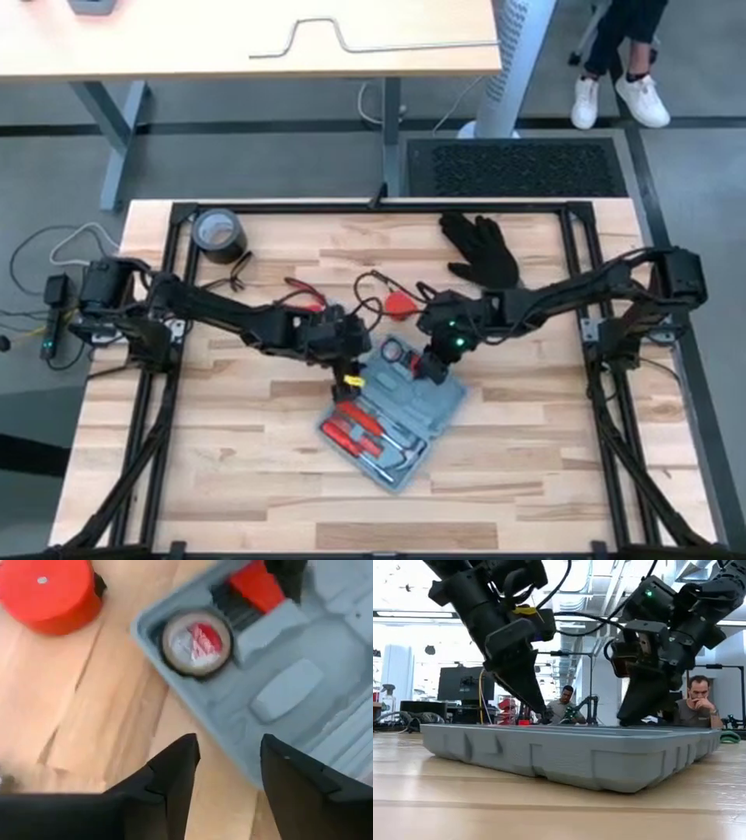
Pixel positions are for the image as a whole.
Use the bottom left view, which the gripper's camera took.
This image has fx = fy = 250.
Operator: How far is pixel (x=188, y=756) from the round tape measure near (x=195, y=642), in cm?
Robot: 9.0
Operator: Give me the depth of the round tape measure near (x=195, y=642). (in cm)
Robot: 15.6
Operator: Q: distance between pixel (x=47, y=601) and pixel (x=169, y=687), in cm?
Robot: 9.2
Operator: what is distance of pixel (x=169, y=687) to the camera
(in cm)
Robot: 17.0
